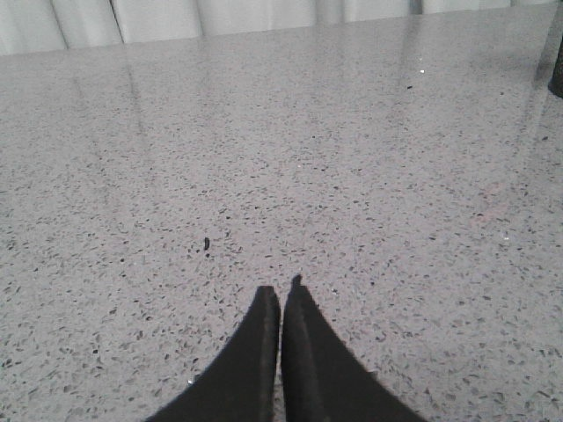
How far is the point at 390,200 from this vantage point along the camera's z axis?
24.2 centimetres

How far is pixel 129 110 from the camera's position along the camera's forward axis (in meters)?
0.382

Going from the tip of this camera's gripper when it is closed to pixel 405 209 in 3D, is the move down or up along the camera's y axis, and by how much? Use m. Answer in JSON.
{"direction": "up", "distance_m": 0.024}

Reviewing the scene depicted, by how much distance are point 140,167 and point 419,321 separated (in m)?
0.204

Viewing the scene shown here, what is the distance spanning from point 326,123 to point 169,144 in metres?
0.119

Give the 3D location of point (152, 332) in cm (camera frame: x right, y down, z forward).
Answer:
(-5.3, 5.6, 17.7)

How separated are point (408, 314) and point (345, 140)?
157 mm

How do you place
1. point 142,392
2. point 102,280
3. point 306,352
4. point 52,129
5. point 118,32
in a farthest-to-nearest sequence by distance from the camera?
1. point 118,32
2. point 52,129
3. point 102,280
4. point 142,392
5. point 306,352

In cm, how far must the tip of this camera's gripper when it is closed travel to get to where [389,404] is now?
5.3

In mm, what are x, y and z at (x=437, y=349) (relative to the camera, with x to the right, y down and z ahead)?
(58, 58, 162)

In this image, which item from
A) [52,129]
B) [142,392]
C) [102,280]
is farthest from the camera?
[52,129]

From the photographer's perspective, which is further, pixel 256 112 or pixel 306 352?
pixel 256 112

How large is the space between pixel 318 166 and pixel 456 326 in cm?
13.6

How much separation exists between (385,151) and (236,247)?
12.9 centimetres

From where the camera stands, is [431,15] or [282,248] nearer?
[282,248]

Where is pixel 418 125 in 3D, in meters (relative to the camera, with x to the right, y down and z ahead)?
(0.100, -0.050, 0.319)

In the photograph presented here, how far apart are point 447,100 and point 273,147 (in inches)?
6.04

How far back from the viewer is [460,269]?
19.5 cm

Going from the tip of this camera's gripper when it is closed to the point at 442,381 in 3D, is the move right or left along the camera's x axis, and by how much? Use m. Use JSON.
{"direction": "right", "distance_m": 0.056}

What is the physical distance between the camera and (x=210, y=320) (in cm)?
18.1

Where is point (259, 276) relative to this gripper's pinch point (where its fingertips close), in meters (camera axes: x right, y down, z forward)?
(-0.010, 0.005, 0.083)

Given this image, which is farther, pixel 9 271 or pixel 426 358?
pixel 9 271

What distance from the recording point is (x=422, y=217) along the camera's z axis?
8.97 inches

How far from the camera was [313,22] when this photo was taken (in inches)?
23.70

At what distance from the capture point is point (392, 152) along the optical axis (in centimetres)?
28.7

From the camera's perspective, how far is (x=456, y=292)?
0.184 meters

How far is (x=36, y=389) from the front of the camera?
0.159 metres
